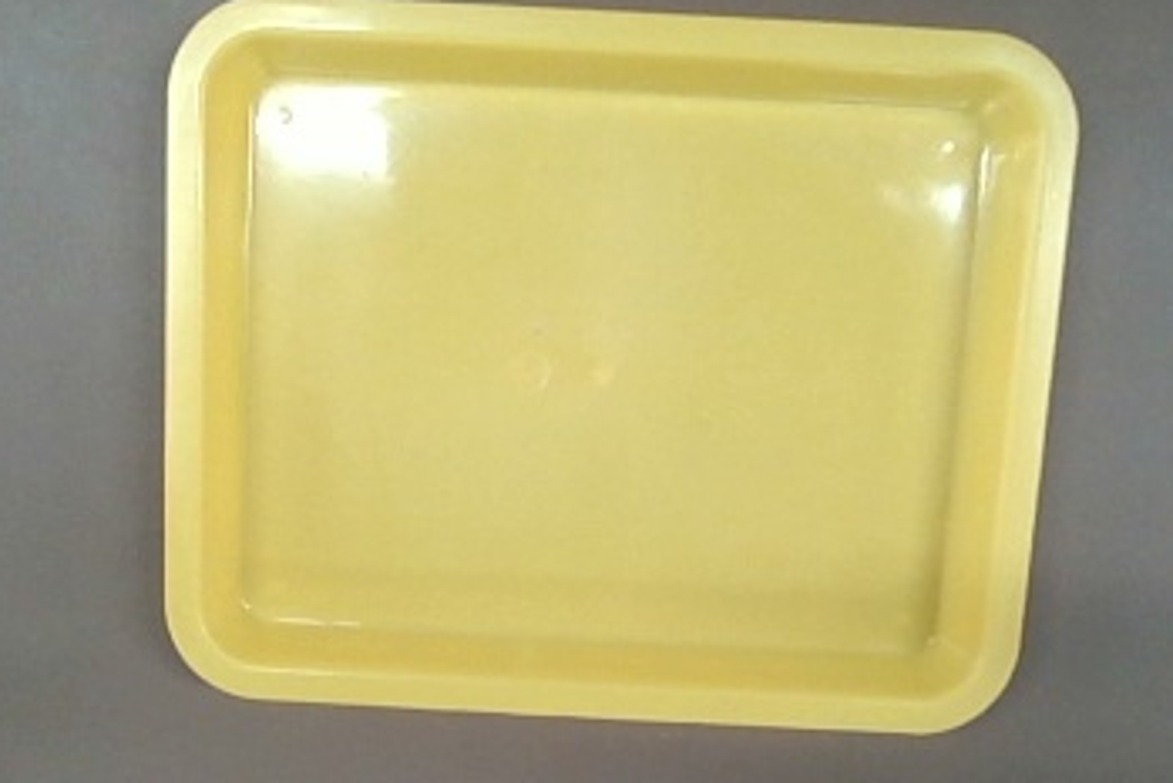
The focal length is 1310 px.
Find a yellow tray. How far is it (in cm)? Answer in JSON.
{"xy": [613, 344], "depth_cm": 51.5}
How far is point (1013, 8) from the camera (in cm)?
49.1
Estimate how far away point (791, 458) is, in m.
0.522
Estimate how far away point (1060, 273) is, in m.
0.489
